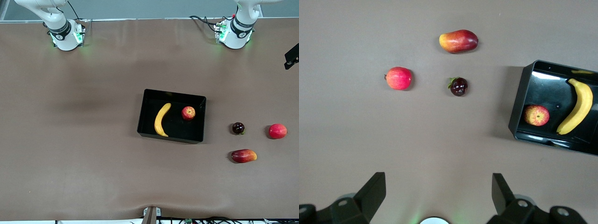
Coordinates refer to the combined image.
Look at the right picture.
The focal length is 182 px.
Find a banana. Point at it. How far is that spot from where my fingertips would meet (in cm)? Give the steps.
Where the fingertips would meet: pixel (438, 182), depth ≈ 16.4 cm
Banana: pixel (577, 106), depth ≈ 59.8 cm
Forward = object depth - fingertip depth = 59.8 - 16.4 = 43.4 cm
Right of the fingertips ≈ 43.4 cm
Down from the fingertips ≈ -8.7 cm
Distance = sqrt(forward^2 + right^2 + down^2) = sqrt(43.4^2 + 43.4^2 + (-8.7)^2) = 62.0 cm
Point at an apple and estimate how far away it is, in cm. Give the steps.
Position in the image: (536, 115)
Opposite edges: (534, 125), (539, 105)
Span in pixels = sqrt((539 - 534)^2 + (125 - 105)^2) = 21 px
True span ≈ 6.4 cm
Depth = focal length * true span / span in pixels = 182 * 6.4 / 21 = 55.5 cm
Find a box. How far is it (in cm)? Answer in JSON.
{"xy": [517, 117], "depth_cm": 54.9}
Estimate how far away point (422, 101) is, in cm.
63.9
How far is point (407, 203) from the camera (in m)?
0.712
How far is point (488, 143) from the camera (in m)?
0.658
